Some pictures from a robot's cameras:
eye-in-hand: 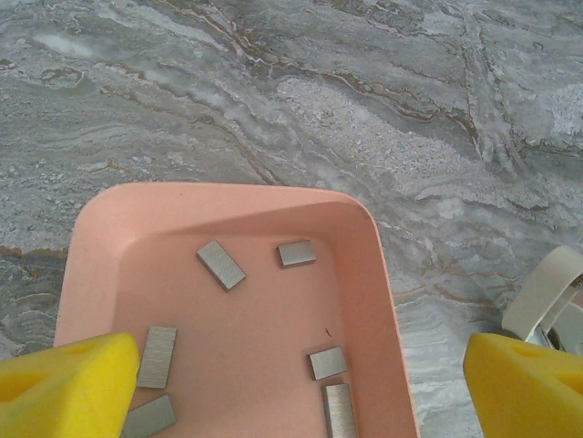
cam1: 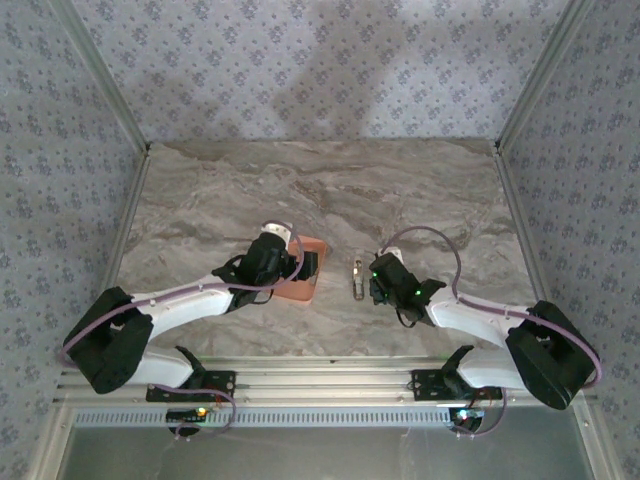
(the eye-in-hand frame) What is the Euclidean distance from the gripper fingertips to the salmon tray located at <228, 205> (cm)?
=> 9.6 cm.
